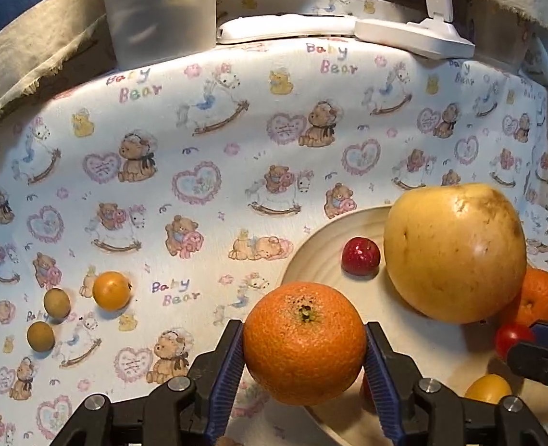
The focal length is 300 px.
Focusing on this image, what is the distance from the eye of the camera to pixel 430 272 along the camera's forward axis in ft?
0.415

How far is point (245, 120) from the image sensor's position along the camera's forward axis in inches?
7.43

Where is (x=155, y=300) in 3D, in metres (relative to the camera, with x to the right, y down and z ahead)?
(-0.086, 0.053, 0.193)

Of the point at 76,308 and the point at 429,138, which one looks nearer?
the point at 76,308

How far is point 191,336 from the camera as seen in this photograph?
0.170 metres

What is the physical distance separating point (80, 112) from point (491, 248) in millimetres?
243

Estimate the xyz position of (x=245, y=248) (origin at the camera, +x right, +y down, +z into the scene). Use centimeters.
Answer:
(-2.2, 2.0, 22.8)

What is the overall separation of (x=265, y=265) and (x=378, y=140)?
0.446 feet

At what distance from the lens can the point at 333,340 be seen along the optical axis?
0.301ft

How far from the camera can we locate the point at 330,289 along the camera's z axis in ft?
0.366

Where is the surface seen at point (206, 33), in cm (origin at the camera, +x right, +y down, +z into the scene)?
(-5.0, -13.4, 17.4)

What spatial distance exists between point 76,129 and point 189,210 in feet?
0.343

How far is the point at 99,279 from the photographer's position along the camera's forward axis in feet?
0.589

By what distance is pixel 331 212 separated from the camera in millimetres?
246

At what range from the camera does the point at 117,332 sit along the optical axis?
172 mm

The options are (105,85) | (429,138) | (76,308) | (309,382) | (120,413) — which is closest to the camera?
(120,413)

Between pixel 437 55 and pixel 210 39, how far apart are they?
169 mm

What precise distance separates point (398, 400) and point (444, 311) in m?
0.083

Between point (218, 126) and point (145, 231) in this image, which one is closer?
point (218, 126)

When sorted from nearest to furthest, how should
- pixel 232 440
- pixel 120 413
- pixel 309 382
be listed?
pixel 120 413 → pixel 309 382 → pixel 232 440

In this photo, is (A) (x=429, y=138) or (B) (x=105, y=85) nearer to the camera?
(B) (x=105, y=85)

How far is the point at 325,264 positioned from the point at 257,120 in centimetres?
10.8

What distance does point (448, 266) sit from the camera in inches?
4.70
